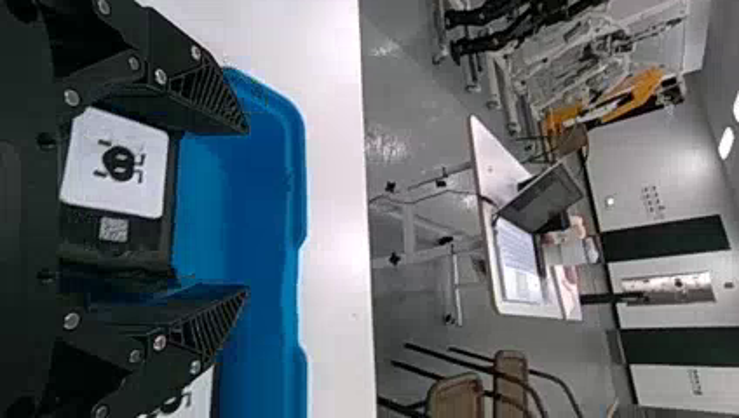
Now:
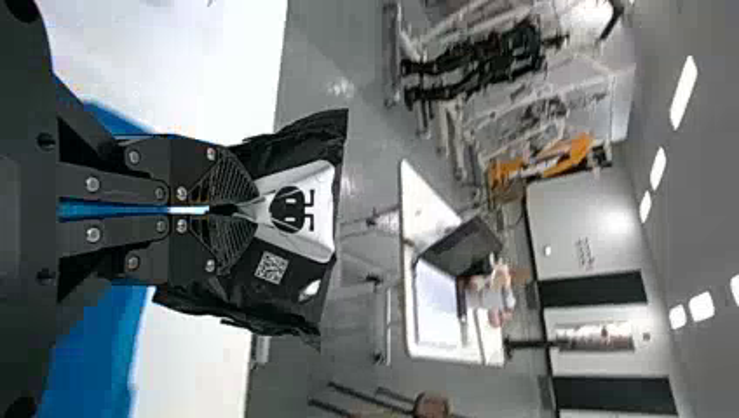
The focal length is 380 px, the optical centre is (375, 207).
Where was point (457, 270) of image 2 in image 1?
[534, 227]
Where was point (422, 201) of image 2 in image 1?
[492, 157]
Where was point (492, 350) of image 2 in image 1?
[571, 306]
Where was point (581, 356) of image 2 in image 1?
[652, 308]
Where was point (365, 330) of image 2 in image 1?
[433, 292]
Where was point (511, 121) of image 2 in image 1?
[567, 63]
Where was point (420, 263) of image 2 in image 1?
[499, 220]
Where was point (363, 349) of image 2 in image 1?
[432, 310]
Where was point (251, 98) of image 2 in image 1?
[339, 59]
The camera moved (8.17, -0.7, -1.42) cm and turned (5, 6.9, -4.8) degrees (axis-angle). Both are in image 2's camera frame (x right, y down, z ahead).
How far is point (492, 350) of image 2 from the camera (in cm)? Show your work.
In image 1: (571, 306)
Lens distortion: small
Corrected for the turn = (571, 306) rotated by (-5, -6.9, 4.8) degrees = (511, 350)
Shift in x = 511 - 492 = 19 px
Pixels from centre = 511 - 375 = 136 px
Depth = (focal length * move right - pixels from centre * move ahead) / shift = (380 * 8.17 - 136 * (-1.42)) / 19 = (3104.6 - (-193.12)) / 19 = 3297.72 / 19 = 173.6 cm
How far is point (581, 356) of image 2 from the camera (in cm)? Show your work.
In image 1: (652, 308)
Lens distortion: small
Corrected for the turn = (652, 308) rotated by (-5, -6.9, 4.8) degrees = (584, 356)
Shift in x = 584 - 581 = 3 px, too small to triangulate
Estimated depth ~ 825.0 cm
